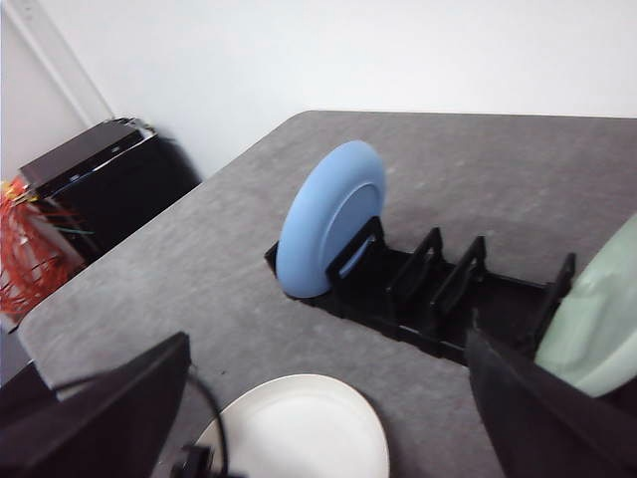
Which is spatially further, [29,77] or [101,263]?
[29,77]

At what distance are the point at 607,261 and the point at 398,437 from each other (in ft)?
0.83

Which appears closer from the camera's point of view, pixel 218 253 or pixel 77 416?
pixel 77 416

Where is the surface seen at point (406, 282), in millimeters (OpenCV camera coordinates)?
(86, 48, 486)

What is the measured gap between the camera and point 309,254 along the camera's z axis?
46.8 cm

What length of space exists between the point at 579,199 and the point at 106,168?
5.179 ft

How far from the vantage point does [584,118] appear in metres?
0.70

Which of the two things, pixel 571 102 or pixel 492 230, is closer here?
pixel 492 230

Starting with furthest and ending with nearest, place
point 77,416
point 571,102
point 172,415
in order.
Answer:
point 571,102, point 172,415, point 77,416

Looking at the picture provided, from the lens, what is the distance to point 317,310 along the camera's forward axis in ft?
1.88

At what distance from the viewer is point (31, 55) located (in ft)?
6.65

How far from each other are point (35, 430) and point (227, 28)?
1.20 m

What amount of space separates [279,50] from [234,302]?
669mm

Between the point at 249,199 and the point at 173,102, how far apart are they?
90.2 centimetres

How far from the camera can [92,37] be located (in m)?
1.67

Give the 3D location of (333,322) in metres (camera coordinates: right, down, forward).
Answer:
(0.008, 0.103, 0.548)

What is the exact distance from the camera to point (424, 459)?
390 millimetres

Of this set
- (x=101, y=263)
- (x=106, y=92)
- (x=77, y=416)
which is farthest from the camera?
(x=106, y=92)

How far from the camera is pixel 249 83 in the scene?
3.976 feet

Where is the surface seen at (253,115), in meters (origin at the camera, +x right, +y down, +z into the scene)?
(-0.214, -0.355, 1.303)

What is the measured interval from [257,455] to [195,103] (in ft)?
4.20

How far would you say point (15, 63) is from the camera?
199.3 cm

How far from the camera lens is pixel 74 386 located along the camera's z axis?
2.007 ft
